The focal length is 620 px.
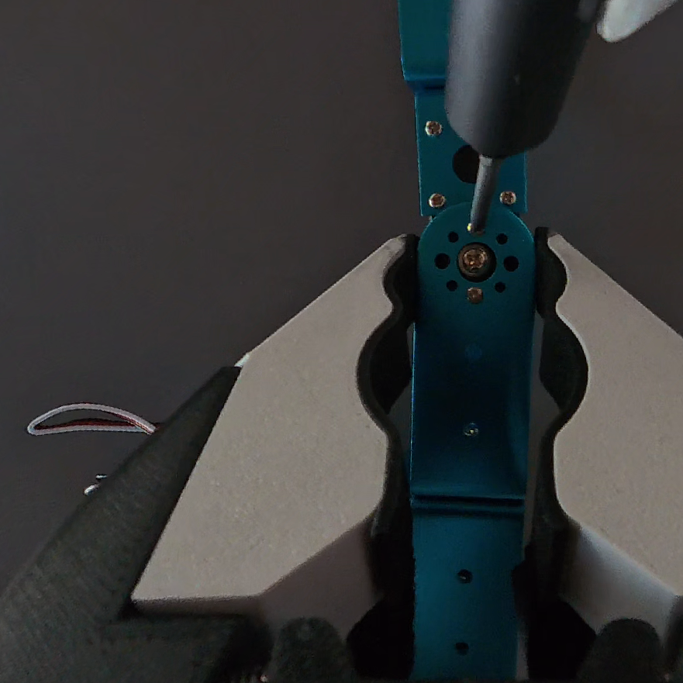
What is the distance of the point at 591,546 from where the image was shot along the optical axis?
6.6 cm

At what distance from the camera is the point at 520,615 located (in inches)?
5.31

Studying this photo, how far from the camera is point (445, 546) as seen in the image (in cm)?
13.5

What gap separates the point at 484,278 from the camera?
0.12 m

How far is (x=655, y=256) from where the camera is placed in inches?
6.97

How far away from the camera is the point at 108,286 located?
230 mm

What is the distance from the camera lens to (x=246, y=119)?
198 mm

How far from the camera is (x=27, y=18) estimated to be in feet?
0.68

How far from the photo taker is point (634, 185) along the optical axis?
0.17 m
